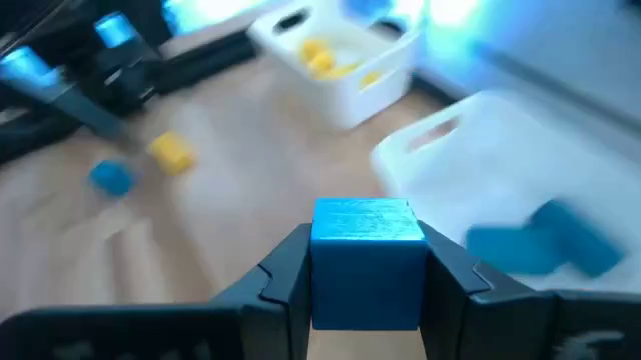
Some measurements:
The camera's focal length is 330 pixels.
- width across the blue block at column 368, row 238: 2.9 cm
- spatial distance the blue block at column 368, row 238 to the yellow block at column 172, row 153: 37.4 cm
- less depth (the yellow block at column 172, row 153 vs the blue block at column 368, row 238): the blue block
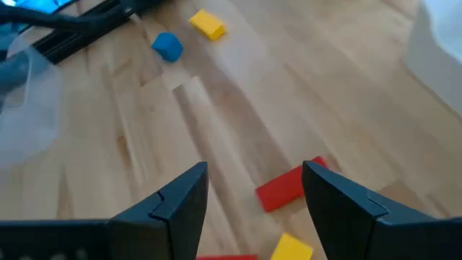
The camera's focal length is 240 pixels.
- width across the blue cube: 4.4 cm
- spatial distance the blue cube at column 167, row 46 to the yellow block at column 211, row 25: 7.5 cm
